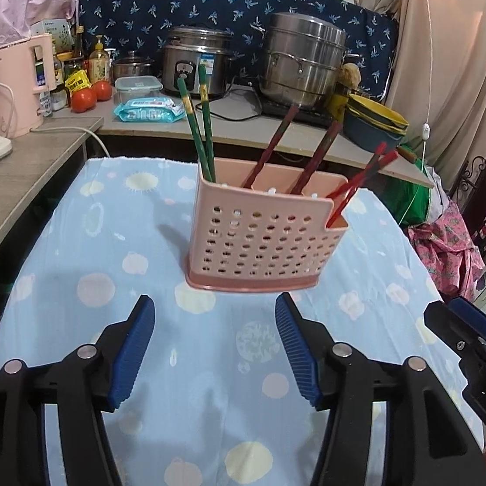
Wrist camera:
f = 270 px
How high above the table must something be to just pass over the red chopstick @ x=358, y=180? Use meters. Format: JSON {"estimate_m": 0.210}
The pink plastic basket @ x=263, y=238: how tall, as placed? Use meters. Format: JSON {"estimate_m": 0.142}
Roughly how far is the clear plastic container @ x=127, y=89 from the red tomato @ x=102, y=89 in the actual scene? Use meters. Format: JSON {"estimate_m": 0.132}
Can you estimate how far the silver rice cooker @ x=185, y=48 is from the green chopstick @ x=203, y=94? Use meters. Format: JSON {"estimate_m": 0.683}
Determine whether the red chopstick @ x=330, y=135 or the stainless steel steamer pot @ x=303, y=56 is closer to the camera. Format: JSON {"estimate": "red chopstick"}
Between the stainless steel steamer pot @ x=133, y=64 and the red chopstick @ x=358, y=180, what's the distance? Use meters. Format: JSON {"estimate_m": 1.000}
